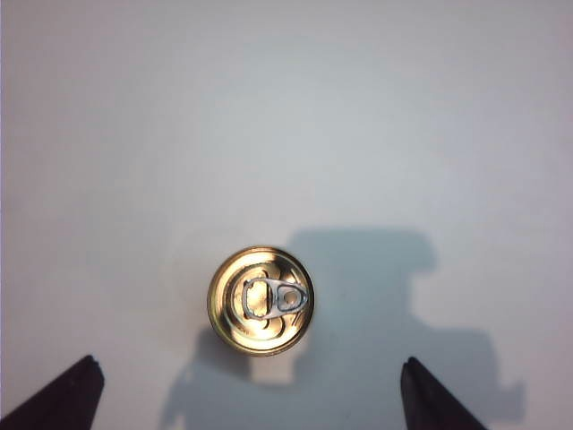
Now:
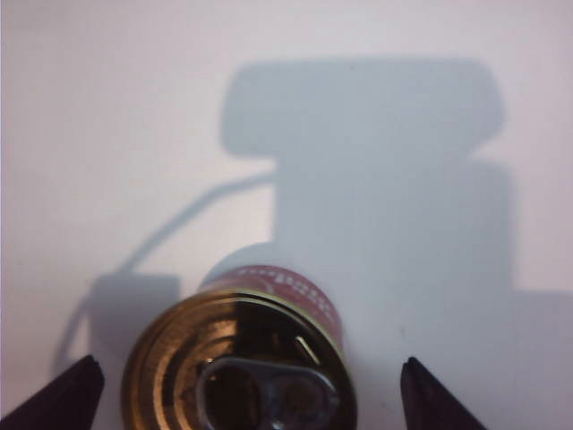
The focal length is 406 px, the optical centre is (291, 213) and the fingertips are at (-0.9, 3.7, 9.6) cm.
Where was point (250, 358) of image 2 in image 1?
[270, 279]
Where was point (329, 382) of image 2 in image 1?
[304, 289]
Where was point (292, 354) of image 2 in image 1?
[288, 278]
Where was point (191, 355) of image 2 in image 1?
[242, 276]
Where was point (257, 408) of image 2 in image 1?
[270, 302]
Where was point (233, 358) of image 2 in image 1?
[262, 278]
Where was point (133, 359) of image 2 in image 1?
[214, 278]
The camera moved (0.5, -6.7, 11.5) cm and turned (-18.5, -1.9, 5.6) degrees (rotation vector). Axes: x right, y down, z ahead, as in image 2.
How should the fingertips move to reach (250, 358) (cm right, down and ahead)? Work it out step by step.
Match in image 1: (270, 279)
Lens distortion: small
Corrected for the turn = (270, 279) rotated by (18.5, 1.9, -5.6) degrees = (284, 148)
Shift in y = 148 − 358 = -210 px
Pixels from centre = 148 − 213 = -65 px
Depth = (focal length × move down − pixels from centre × move ahead) / shift = (406 × (-6.7) − (-65) × 11.5) / (-210) = (-2720.2 − (-747.5)) / (-210) = -1972.7 / (-210) = 9.4 cm
Right of the camera = (x − centre x) × depth / focal length = (250 − 291) × 9.4 / 406 = -0.9 cm
Down from the camera = (y − centre y) × depth / focal length = (358 − 213) × 9.4 / 406 = 3.4 cm
Offset = (right, down, depth) − fingertips = (-0.9, 3.4, 9.4) − (-0.9, 3.7, 9.6) = (0.0, -0.3, -0.2) cm
Would the fingertips close on that exact spot? yes
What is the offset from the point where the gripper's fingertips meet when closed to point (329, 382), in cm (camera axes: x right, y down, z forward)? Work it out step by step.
Match in image 1: (304, 289)
Lens distortion: small
Corrected for the turn = (304, 289) rotated by (18.5, 1.9, -5.6) degrees = (318, 155)
Shift in y = 155 − 382 = -227 px
Pixels from centre = 155 − 213 = -58 px
Depth = (focal length × move down − pixels from centre × move ahead) / shift = (406 × (-6.7) − (-58) × 11.5) / (-227) = (-2720.2 − (-667)) / (-227) = -2053.2 / (-227) = 9.0 cm
Right of the camera = (x − centre x) × depth / focal length = (329 − 291) × 9.0 / 406 = 0.8 cm
Down from the camera = (y − centre y) × depth / focal length = (382 − 213) × 9.0 / 406 = 3.7 cm
Offset = (right, down, depth) − fingertips = (0.8, 3.7, 9.0) − (-0.9, 3.7, 9.6) = (1.7, 0.0, -0.6) cm
Would the fingertips close on that exact spot? yes
